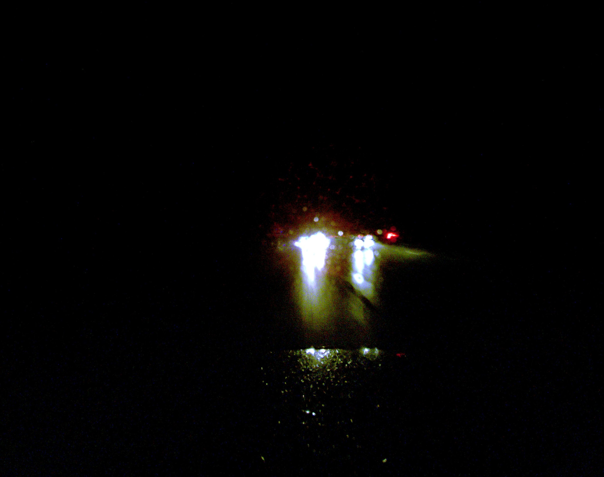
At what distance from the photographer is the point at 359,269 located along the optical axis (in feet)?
34.1

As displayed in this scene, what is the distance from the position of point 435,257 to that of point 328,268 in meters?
9.09

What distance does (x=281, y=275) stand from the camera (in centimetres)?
944

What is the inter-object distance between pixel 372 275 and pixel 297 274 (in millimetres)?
3256

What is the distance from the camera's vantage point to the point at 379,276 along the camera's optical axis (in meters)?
8.54

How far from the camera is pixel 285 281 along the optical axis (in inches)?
321

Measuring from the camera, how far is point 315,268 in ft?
36.4

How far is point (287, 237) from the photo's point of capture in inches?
2597

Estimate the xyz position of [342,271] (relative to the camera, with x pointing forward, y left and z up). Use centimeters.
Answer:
(975, -181, -143)

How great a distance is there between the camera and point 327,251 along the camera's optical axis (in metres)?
22.7

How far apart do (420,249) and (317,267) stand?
11.8 m

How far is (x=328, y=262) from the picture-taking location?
13.3 m

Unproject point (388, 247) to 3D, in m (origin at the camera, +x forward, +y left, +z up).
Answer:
(24.77, -9.94, -0.72)

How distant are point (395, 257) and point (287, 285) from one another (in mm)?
11068

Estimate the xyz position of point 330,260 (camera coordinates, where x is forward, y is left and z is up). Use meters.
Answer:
(14.46, -1.84, -1.34)

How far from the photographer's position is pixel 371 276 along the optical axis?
8.60 metres

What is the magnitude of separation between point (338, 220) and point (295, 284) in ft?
16.7
